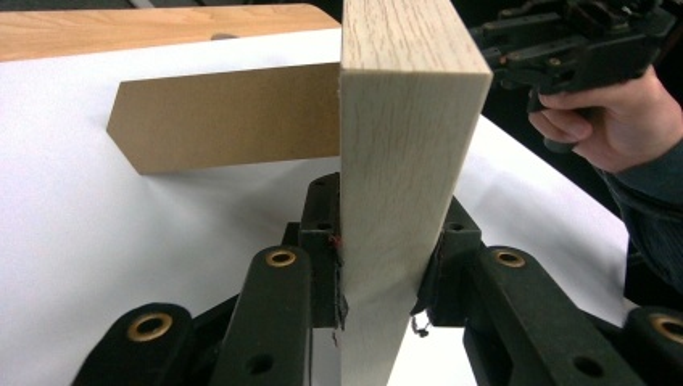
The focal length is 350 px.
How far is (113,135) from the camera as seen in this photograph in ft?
0.752

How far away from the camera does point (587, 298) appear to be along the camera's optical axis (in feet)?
1.112

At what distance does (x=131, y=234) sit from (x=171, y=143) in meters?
0.060

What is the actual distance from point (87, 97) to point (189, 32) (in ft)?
0.600

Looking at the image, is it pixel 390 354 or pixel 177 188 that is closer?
pixel 390 354

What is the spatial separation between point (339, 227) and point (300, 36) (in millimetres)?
450

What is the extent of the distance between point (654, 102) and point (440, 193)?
24.3 cm

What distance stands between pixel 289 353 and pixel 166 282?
0.583 feet

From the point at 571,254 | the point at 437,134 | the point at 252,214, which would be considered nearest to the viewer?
the point at 437,134

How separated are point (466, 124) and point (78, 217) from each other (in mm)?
229

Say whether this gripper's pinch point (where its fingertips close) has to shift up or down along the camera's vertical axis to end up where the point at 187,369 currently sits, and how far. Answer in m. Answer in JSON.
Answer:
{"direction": "down", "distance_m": 0.021}

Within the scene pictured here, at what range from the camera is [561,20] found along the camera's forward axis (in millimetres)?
221

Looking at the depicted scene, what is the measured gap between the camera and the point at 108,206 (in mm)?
215

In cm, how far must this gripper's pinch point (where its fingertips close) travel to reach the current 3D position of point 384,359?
5.0

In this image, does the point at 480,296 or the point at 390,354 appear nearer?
the point at 480,296

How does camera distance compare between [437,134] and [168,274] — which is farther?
[168,274]

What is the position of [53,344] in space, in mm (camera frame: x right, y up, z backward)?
(-134, -71, -162)

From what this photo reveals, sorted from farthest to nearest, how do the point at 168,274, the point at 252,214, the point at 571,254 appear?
1. the point at 571,254
2. the point at 252,214
3. the point at 168,274

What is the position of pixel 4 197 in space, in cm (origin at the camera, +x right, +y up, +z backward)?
(-18.9, -0.2, -19.5)

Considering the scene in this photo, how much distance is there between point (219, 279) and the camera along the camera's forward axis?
21.2cm

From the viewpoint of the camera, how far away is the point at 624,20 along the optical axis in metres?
0.192

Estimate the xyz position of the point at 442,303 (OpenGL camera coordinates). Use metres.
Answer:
(0.024, -0.026, -0.083)

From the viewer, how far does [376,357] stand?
0.118m

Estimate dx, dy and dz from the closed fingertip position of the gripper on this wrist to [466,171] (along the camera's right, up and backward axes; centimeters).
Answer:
(13.5, 3.3, -29.3)

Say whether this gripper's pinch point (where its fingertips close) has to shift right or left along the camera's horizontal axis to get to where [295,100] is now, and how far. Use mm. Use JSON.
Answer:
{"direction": "left", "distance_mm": 36}

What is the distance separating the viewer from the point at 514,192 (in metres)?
0.419

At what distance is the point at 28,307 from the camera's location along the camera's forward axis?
16.7 cm
